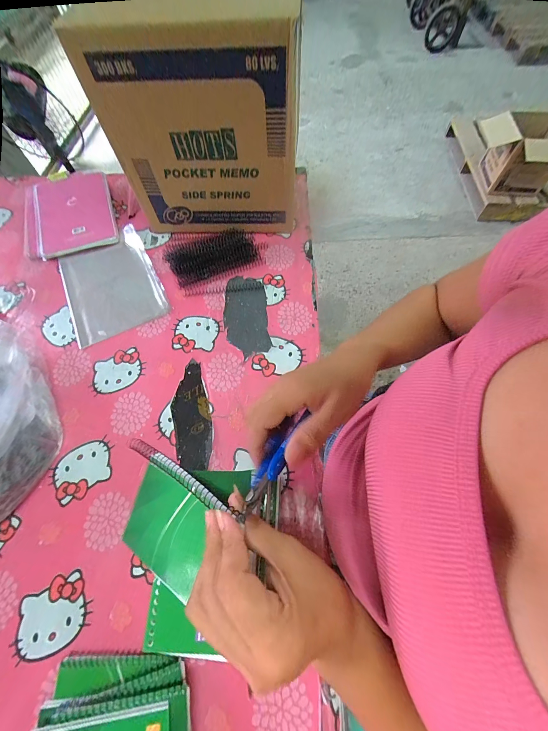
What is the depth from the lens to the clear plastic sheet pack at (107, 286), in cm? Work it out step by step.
Opposite edges: (68, 306), (155, 270)
Physical size across the line of sight ≈ 18.4 cm
Apparent size = √((155 - 68)² + (306 - 270)²) = 94 px
Focal length ≈ 280 px
Distance = focal length × physical size / apparent size = 280 × 18.4 / 94 = 54.8 cm
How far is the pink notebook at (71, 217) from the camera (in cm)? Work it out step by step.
Opposite edges: (24, 225), (112, 205)
Physical size across the line of sight ≈ 19.9 cm
Apparent size = √((112 - 24)² + (225 - 205)²) = 90 px
Distance = focal length × physical size / apparent size = 280 × 19.9 / 90 = 61.9 cm
